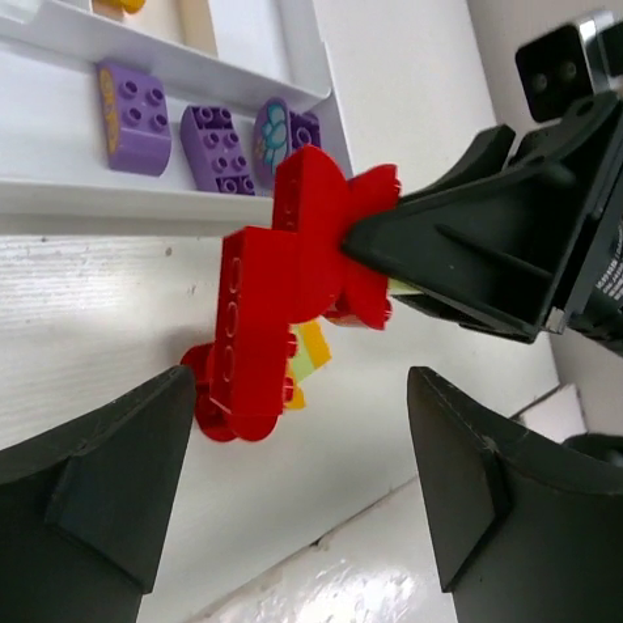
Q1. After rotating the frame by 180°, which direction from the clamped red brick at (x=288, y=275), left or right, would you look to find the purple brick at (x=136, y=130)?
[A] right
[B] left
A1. [A] right

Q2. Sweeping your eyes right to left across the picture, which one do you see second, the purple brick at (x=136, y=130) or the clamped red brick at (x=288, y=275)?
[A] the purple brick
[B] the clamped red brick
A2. [A] the purple brick

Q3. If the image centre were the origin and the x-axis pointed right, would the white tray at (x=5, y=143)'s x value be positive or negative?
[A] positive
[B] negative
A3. [B] negative

